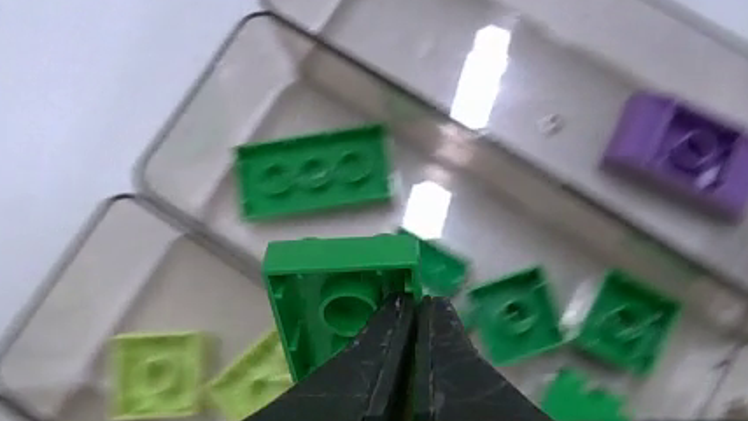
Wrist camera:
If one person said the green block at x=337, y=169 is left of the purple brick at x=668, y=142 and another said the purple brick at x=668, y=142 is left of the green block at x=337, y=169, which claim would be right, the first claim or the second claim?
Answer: the first claim
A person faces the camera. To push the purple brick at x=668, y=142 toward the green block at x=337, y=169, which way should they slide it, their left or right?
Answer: right
